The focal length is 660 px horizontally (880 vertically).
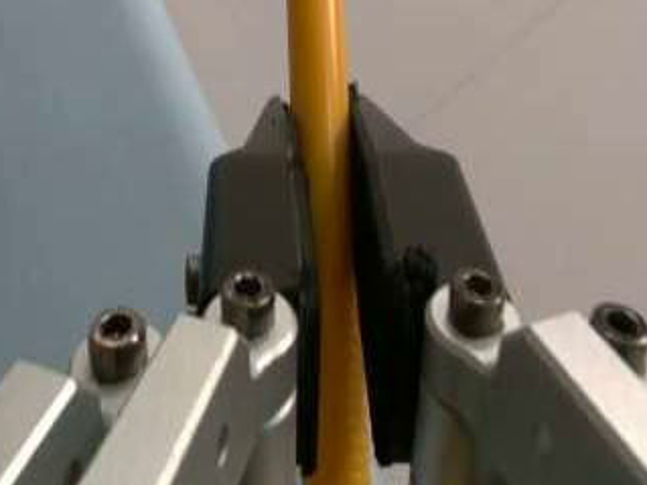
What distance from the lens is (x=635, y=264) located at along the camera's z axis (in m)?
0.767

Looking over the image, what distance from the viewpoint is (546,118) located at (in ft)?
2.622

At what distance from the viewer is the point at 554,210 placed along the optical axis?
78.2cm

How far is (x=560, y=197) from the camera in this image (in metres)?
0.784

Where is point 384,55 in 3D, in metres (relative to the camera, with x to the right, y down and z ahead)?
(0.075, -0.176, 0.824)

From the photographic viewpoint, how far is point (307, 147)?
0.406 ft

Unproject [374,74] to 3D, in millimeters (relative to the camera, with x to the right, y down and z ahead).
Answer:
(62, -159, 829)

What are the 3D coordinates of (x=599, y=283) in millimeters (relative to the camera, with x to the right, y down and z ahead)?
(301, 31, 764)

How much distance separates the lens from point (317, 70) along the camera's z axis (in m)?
0.125

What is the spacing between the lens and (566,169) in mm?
789

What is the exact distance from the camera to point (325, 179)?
122 millimetres

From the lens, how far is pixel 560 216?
0.781 m
